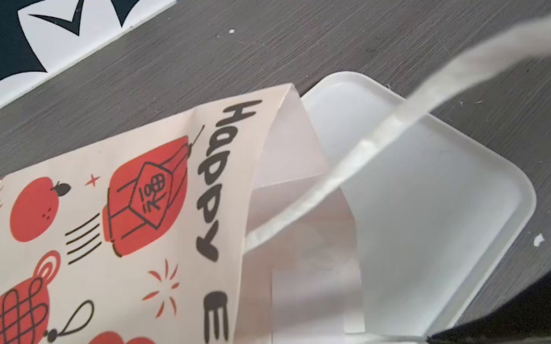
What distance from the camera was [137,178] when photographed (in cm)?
15.8

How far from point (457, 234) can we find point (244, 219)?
0.927ft

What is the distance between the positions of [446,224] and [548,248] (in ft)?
0.254

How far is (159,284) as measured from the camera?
0.115 meters

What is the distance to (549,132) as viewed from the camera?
397 millimetres

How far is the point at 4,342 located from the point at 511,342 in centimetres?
20.4

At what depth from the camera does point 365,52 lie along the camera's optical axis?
1.498ft

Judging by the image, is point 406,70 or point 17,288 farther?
point 406,70

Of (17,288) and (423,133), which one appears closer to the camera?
(17,288)

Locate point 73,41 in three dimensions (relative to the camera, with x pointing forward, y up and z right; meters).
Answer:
(0.465, 0.171, -0.283)

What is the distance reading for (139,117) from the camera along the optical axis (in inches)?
15.85

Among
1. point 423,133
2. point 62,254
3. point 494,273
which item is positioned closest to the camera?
point 62,254

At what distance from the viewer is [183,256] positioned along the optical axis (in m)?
0.114

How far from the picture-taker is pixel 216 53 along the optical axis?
18.04 inches

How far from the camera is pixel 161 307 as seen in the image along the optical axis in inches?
4.34

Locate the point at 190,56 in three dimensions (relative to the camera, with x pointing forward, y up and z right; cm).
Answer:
(45.5, 14.0, -11.2)

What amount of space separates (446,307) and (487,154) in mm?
147

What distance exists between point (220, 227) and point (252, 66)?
1.192 feet

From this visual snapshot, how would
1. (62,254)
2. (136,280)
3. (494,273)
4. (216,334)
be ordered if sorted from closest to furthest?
(216,334) → (136,280) → (62,254) → (494,273)

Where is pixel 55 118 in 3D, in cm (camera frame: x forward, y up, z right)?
(40.0, 6.1, -26.7)

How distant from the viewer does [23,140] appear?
382mm

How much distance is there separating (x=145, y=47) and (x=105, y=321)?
0.419 metres

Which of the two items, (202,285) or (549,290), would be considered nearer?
(202,285)
